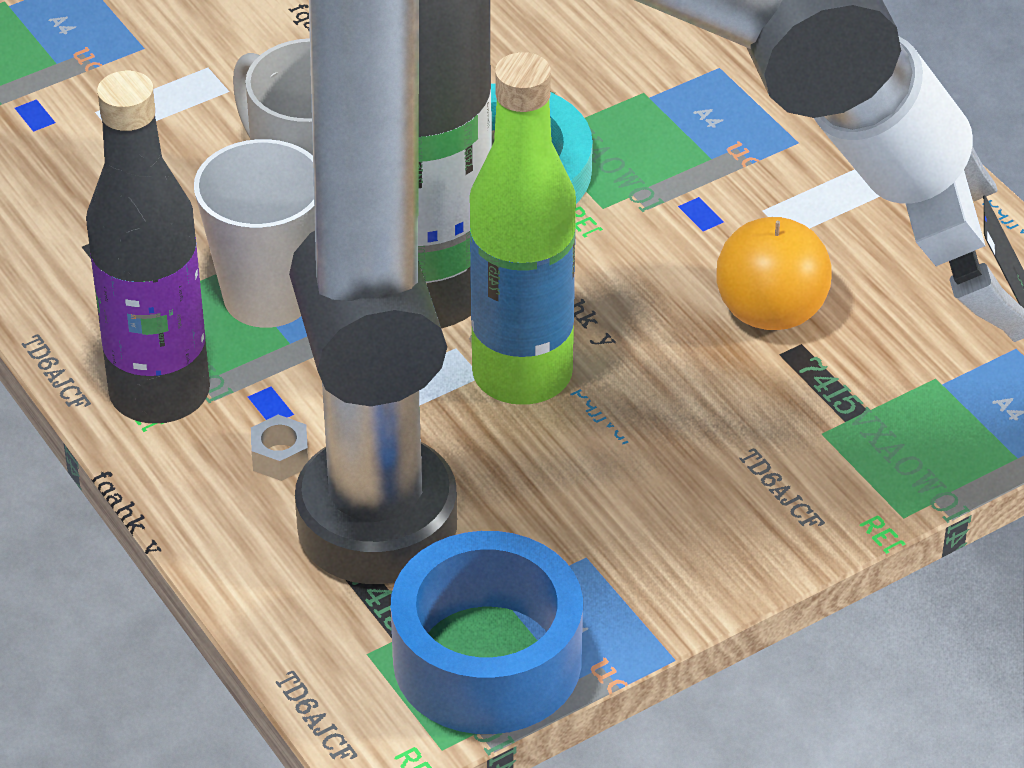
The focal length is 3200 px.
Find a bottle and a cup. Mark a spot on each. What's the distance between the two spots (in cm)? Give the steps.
Bottle: pixel (522, 245), depth ≈ 179.4 cm
Cup: pixel (257, 225), depth ≈ 185.7 cm
Gap in the image plane ≈ 15.4 cm
Depth gap = 185.7 - 179.4 = 6.3 cm
Total distance = sqrt(gap in the image plane^2 + depth gap^2) = sqrt(15.4^2 + 6.3^2) = 16.6 cm
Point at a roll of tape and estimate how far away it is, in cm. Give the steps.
Position in the image: (487, 680)
Edges: (487, 531), (487, 733)
Apparent size = 733 - 531 = 202 px
Physical size ≈ 11.3 cm
Depth = focal length * physical size / apparent size = 3200 * 11.3 / 202 = 179.0 cm
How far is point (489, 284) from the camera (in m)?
1.825
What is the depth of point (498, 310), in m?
1.835
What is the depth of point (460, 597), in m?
1.767
